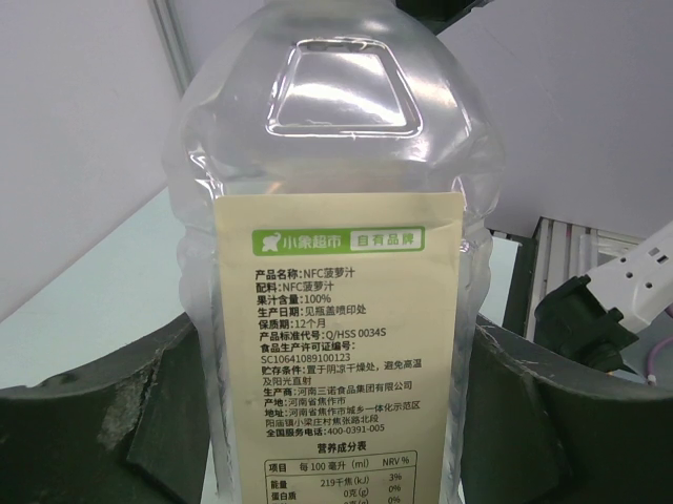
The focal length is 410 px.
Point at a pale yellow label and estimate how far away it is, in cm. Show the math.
Pixel: (340, 282)
Edges: (227, 348), (451, 348)
Apparent size = 451 - 227 = 224 px
Actual size ≈ 5.2 cm
Distance from the camera = focal length · actual size / apparent size = 410 · 5.2 / 224 = 9.5 cm
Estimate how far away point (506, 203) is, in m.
0.74
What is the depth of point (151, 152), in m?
0.82
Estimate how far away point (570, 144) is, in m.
0.62
